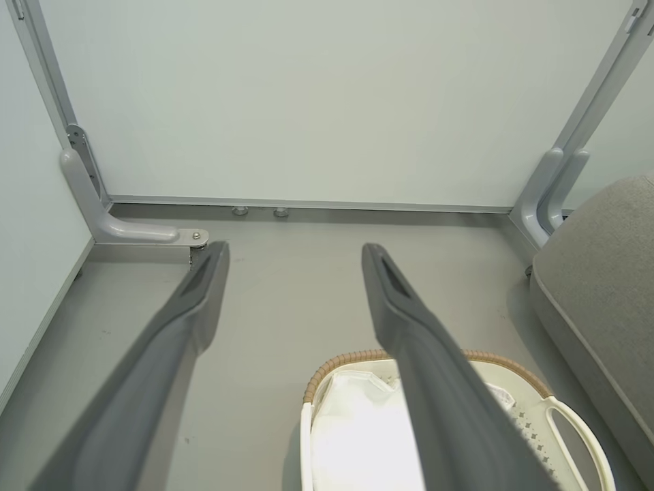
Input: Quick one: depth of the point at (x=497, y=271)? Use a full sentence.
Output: The point at (x=497, y=271) lies at roughly 0.782 meters from the camera.
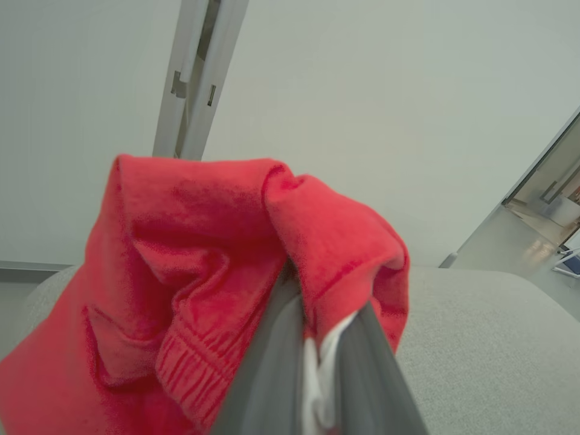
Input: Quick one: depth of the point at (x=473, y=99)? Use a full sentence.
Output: The point at (x=473, y=99) lies at roughly 0.660 meters from the camera.
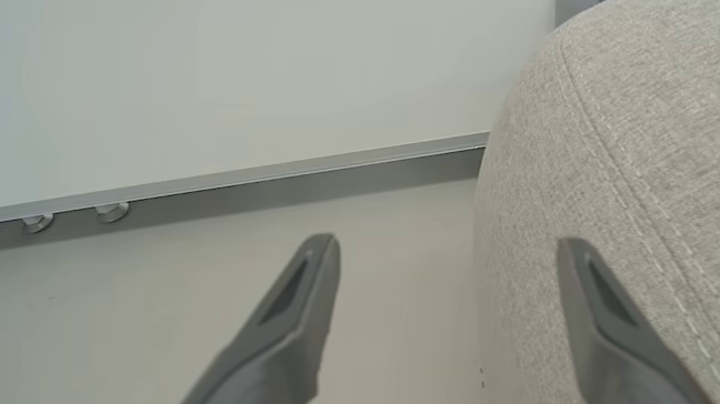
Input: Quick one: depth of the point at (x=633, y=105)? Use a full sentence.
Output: The point at (x=633, y=105) lies at roughly 0.174 meters from the camera.
